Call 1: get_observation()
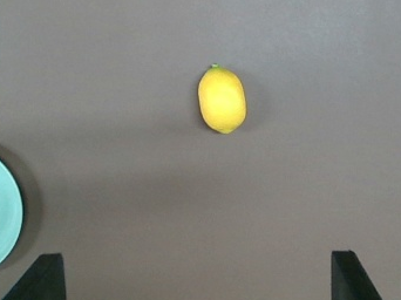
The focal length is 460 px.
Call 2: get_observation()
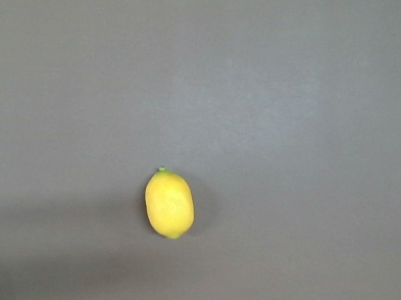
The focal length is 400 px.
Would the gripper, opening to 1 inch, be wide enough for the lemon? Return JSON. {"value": false}
